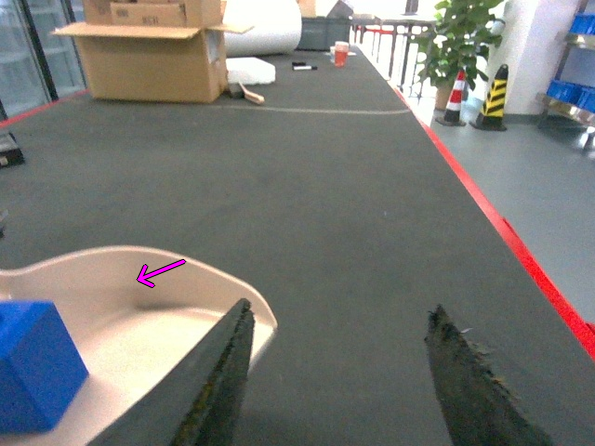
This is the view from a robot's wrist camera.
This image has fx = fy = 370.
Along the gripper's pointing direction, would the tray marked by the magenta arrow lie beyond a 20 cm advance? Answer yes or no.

no

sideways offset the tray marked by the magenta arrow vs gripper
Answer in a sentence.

That's 14 cm to the left.

